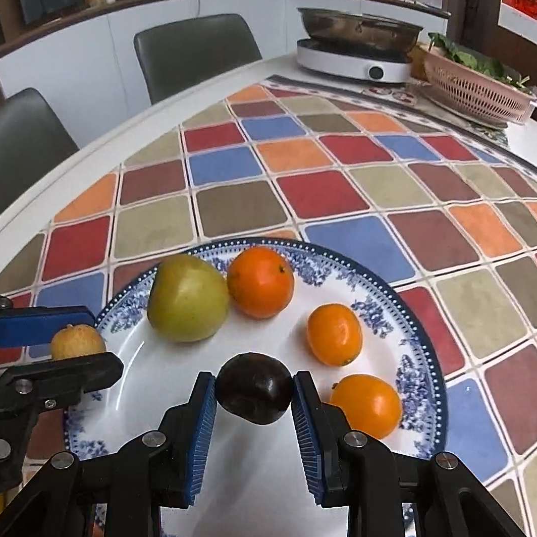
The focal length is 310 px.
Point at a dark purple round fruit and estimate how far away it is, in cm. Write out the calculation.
Pixel: (253, 390)
Opposite edges: (240, 417), (269, 356)
Size in pixels = sqrt((269 - 240)^2 + (417 - 356)^2) = 68 px
Real size ≈ 2.6 cm
Depth = focal length * real size / size in pixels = 310 * 2.6 / 68 = 11.9 cm
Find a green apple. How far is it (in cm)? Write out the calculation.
Pixel: (186, 299)
Opposite edges: (177, 342), (202, 259)
Size in pixels = sqrt((202 - 177)^2 + (342 - 259)^2) = 87 px
Real size ≈ 4.7 cm
Depth = focal length * real size / size in pixels = 310 * 4.7 / 87 = 16.7 cm
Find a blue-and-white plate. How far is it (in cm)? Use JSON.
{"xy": [420, 379], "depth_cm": 15.1}
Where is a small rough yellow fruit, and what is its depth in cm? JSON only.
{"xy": [74, 342], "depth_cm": 11.8}
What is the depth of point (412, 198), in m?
0.257
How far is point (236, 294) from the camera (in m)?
0.173
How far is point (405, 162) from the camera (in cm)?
29.4
